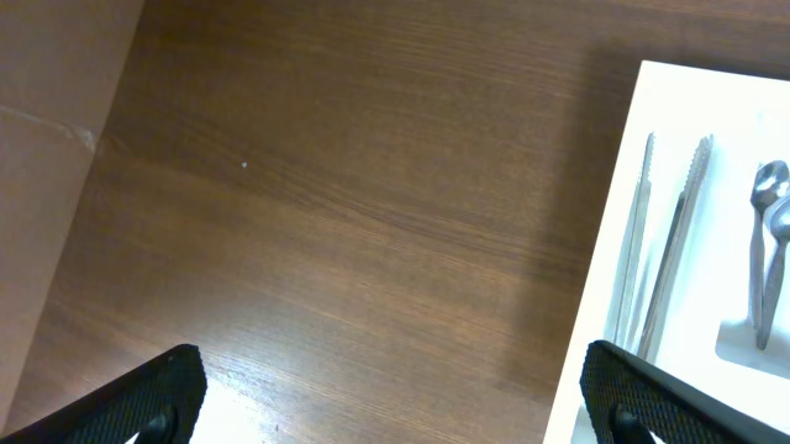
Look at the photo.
How much left-right adjustment before the fingers are lined up with the metal spoon at pixel (772,180), in inches? Reply in plain English.

Should be 12.3 inches to the right.

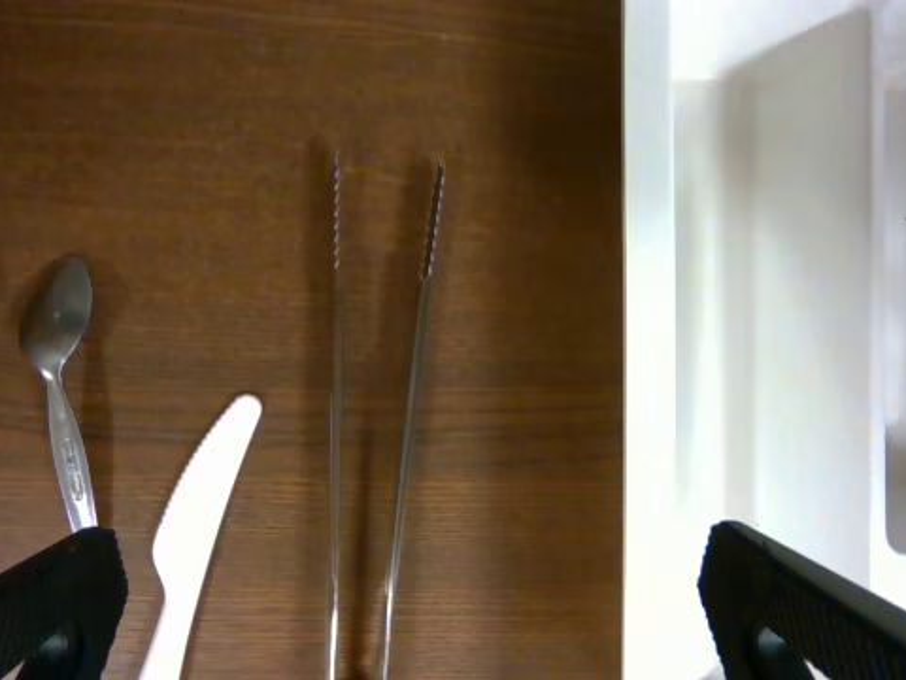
How much left-right adjustment before the fingers are lined up with the thin shiny metal utensil at pixel (438,191), in inches? Reply in plain English.

Should be 0.4 inches to the right.

